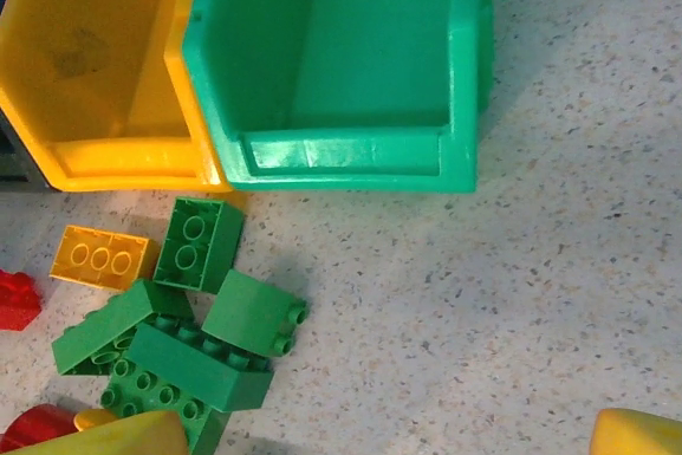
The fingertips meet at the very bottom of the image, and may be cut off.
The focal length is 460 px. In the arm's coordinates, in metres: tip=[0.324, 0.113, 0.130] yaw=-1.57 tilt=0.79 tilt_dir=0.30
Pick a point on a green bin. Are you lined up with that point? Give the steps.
Green bin: at (355, 163)
Going straight down, the gripper lands at: (462, 414)
Offset right in the image ≈ -0.036 m
Offset up in the image ≈ 0.107 m
Image right, in the arm's axes = (cos(yaw), sin(yaw)) = (cos(-1.57), sin(-1.57)) = (0.001, -1.000)
Image up, in the arm's axes = (-sin(yaw), cos(yaw)) = (1.000, 0.001)
Move = offset right × image right + offset up × image up = -0.036 × (0.001, -1.000) + 0.107 × (1.000, 0.001) = (0.107, 0.036) m
New position = tip + move = (0.324, 0.113) + (0.107, 0.036) = (0.431, 0.149) m
Length of the move = √(0.107² + 0.036²) = 0.113 m
Lined up (within 0.02 m)? 0.113 ≥ 0.02, so no
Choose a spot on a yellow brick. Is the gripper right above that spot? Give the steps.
Yellow brick: at (101, 258)
Going straight down, the gripper lands at: (462, 414)
Offset right in the image ≈ -0.194 m
Offset up in the image ≈ 0.083 m
Image right, in the arm's axes = (cos(yaw), sin(yaw)) = (cos(-1.57), sin(-1.57)) = (0.001, -1.000)
Image up, in the arm's axes = (-sin(yaw), cos(yaw)) = (1.000, 0.001)
Move = offset right × image right + offset up × image up = -0.194 × (0.001, -1.000) + 0.083 × (1.000, 0.001) = (0.083, 0.194) m
New position = tip + move = (0.324, 0.113) + (0.083, 0.194) = (0.407, 0.307) m
Length of the move = √(0.083² + 0.194²) = 0.211 m
Lined up (within 0.02 m)? 0.211 ≥ 0.02, so no
